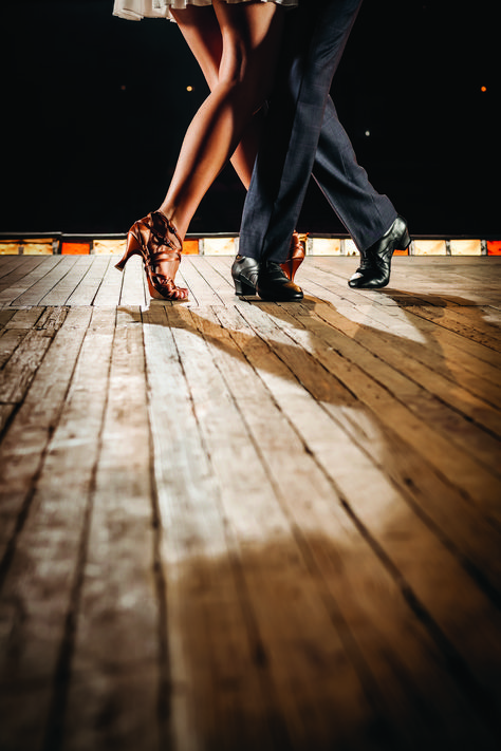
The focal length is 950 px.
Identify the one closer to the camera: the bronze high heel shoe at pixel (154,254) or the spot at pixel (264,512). The spot at pixel (264,512), it seems.
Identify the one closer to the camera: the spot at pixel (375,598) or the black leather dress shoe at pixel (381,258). The spot at pixel (375,598), it seems.
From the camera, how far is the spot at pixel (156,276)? 2.33m from the camera.
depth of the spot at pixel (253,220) It's 2.47m away.
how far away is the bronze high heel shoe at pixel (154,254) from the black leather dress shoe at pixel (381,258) Just about 0.68m.
